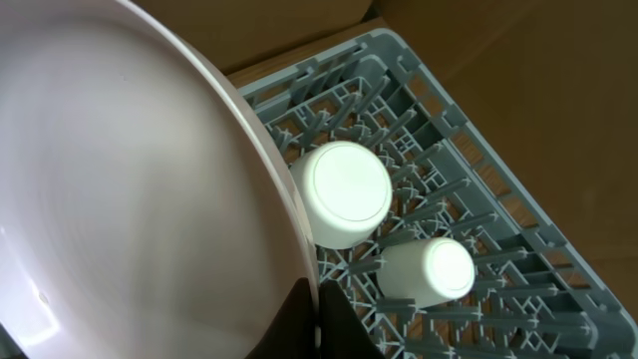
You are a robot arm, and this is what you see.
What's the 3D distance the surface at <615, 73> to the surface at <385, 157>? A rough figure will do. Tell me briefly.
About 0.28 meters apart.
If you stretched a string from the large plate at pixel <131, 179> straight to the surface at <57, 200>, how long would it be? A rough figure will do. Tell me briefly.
Roughly 0.04 meters in a straight line.
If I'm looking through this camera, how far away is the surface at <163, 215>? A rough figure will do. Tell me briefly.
Close to 0.13 meters.
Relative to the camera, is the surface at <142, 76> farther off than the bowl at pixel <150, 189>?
nope
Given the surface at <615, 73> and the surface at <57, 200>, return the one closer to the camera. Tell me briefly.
The surface at <57, 200> is closest.
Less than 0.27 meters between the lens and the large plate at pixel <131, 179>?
yep
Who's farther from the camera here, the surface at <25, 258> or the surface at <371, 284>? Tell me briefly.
The surface at <371, 284> is further.
